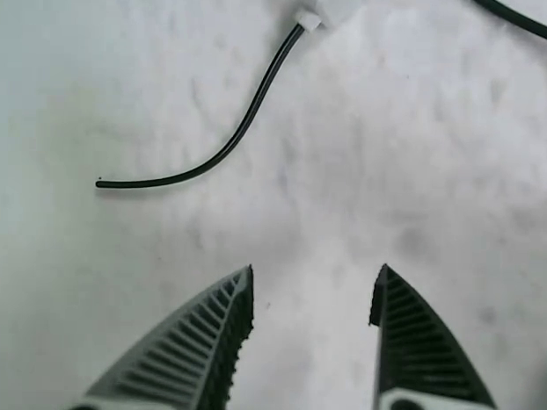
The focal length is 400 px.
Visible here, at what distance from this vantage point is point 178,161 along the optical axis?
0.533ft

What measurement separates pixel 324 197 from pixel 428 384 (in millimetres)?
85

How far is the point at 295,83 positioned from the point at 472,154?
71 mm

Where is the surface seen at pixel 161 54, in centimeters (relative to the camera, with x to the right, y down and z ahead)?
(-4.6, -6.2, 16.5)

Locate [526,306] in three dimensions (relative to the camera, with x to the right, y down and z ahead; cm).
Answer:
(9.1, 3.7, 14.6)

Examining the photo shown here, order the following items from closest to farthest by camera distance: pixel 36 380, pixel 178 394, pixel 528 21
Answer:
pixel 178 394, pixel 528 21, pixel 36 380

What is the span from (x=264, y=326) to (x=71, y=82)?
0.130m

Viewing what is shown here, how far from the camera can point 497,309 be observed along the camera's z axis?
0.147 m

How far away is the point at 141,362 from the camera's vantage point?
8.7cm

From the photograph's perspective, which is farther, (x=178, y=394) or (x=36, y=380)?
(x=36, y=380)

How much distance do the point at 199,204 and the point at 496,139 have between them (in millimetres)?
115

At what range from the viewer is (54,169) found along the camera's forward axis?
0.170 m

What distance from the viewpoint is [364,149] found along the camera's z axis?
153mm

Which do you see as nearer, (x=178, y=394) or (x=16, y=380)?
(x=178, y=394)

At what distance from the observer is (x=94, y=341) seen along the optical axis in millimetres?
165

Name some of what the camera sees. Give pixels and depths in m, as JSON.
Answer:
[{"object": "table", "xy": [416, 172], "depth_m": 0.151}]

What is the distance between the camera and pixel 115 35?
16.8cm

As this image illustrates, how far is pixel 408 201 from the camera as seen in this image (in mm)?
151
